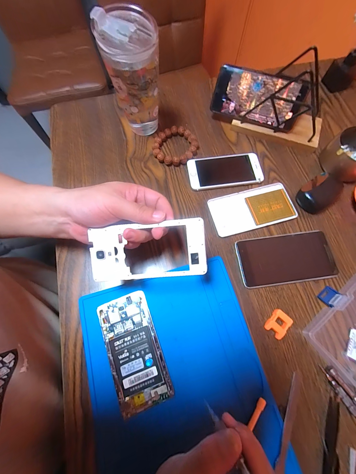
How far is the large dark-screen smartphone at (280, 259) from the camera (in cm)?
31.4
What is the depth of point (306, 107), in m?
0.310
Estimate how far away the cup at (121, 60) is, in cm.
33.0
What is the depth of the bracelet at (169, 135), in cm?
37.8
